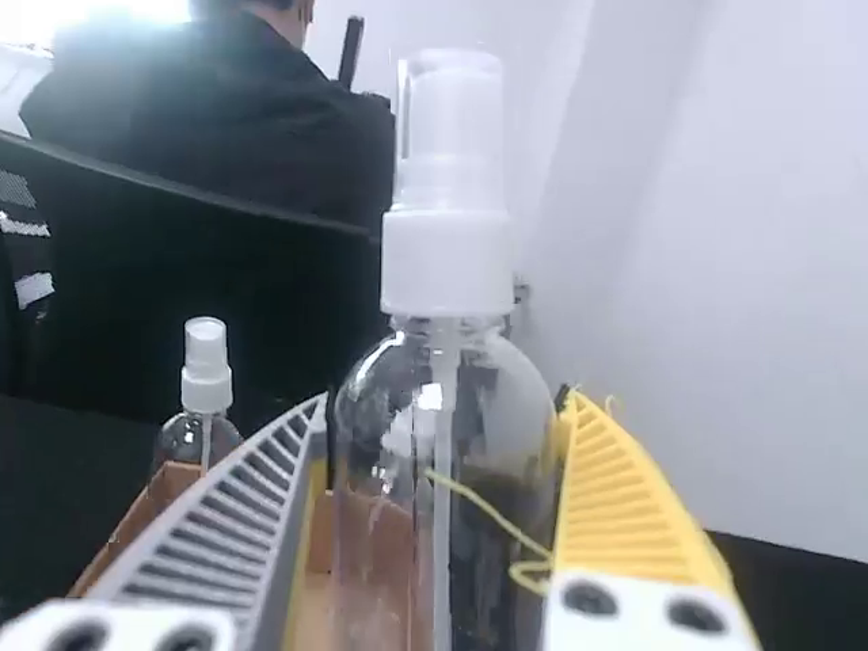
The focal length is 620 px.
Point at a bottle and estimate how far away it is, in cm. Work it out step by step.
Location: (200, 437)
Opposite edges: (194, 464), (226, 336)
Size in pixels = sqrt((226 - 194)^2 + (464 - 336)^2) = 132 px
Actual size: about 6.1 cm
Distance = focal length * actual size / size in pixels = 620 * 6.1 / 132 = 28.7 cm
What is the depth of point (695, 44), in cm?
139.0
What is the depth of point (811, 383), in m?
1.046
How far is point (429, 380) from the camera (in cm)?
10.8
